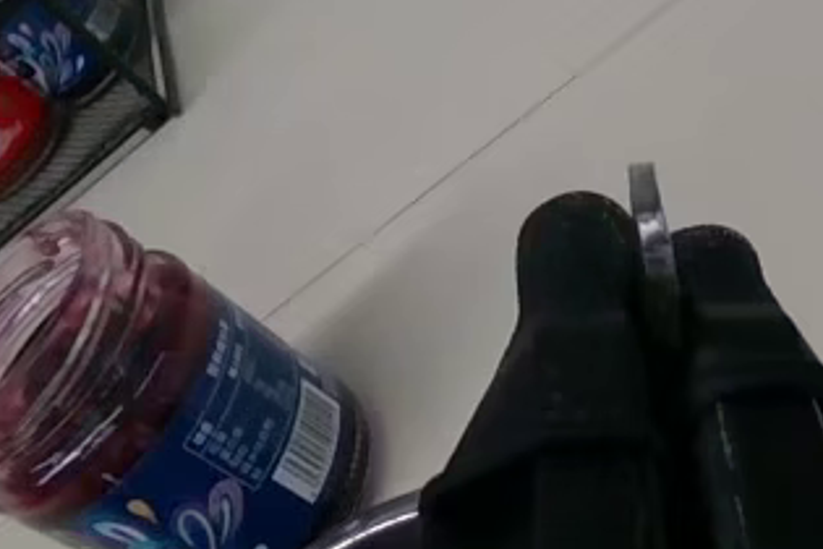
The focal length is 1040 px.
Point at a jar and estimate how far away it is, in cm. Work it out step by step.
Location: (103, 396)
Edge pixels: (56, 538), (227, 299)
Apparent size = √((227 − 56)² + (538 − 299)²) = 294 px
Real size ≈ 5.6 cm
Depth = focal length × real size ÷ apparent size = 1040 × 5.6 ÷ 294 = 19.8 cm
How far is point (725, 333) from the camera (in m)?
0.08
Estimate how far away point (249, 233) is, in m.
0.34
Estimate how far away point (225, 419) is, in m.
0.21
